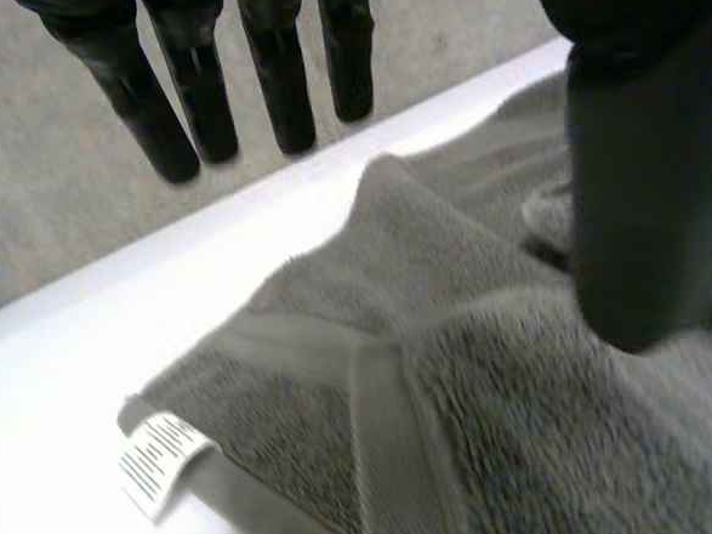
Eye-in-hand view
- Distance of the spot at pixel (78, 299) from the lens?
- roughly 485 mm
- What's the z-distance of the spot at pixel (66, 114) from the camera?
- roughly 557 mm
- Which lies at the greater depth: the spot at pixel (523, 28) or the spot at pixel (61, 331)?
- the spot at pixel (523, 28)
